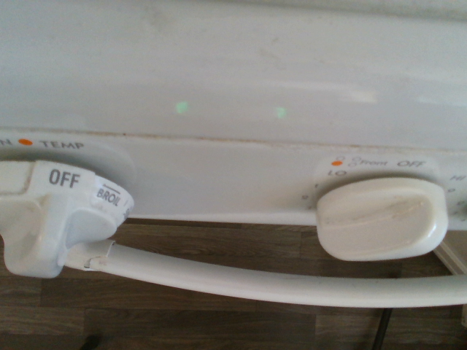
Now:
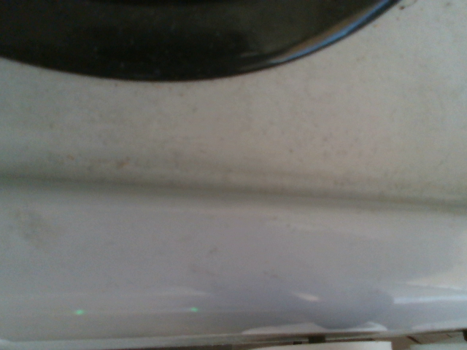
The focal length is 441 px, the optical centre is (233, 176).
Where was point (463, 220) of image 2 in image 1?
out of view
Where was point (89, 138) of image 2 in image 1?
out of view
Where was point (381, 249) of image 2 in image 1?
[407, 43]
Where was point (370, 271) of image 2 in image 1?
[399, 61]
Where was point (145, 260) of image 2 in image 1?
[228, 44]
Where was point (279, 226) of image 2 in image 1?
[324, 22]
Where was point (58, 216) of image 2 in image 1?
[171, 10]
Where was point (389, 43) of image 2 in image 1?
out of view
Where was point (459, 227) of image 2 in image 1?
out of view
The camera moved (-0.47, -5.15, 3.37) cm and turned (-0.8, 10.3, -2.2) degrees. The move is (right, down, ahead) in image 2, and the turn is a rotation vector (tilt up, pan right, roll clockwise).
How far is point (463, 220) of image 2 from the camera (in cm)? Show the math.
In image 1: out of view, so can't triangulate
Estimated depth: about 10.0 cm
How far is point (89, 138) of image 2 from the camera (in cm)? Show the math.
In image 1: out of view, so can't triangulate
Estimated depth: about 8.6 cm
